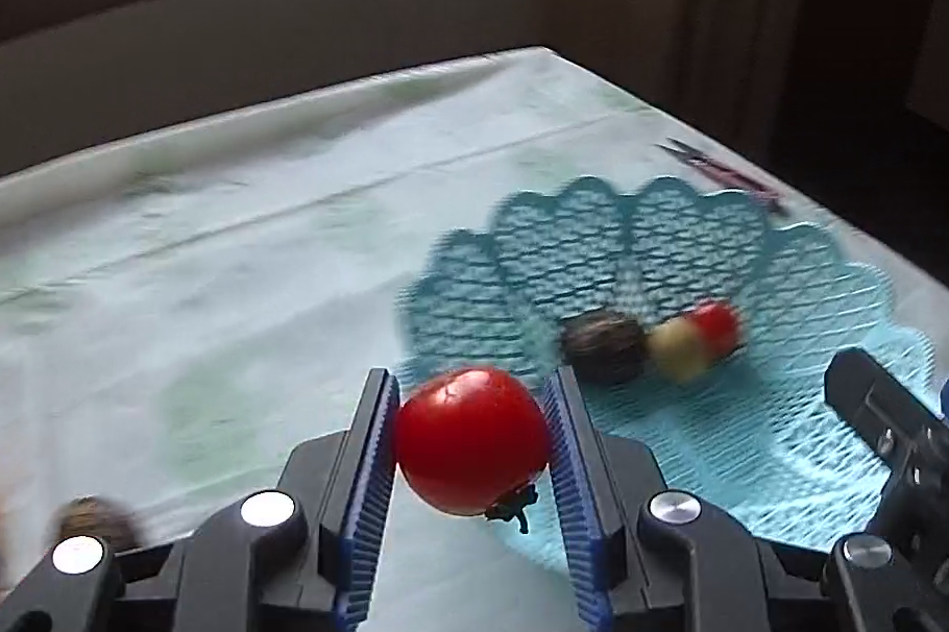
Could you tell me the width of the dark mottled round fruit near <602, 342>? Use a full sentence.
The dark mottled round fruit near <602, 342> measures 3.8 cm across.

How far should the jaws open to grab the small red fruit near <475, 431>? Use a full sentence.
The real-world width of the small red fruit near <475, 431> is close to 2.7 cm.

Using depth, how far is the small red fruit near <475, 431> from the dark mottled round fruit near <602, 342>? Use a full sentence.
The small red fruit near <475, 431> and the dark mottled round fruit near <602, 342> sit about 17.1 cm from each other.

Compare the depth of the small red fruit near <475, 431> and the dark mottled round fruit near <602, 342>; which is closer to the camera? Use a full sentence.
Of the dark mottled round fruit near <602, 342> and the small red fruit near <475, 431>, the one nearer the lens is the small red fruit.

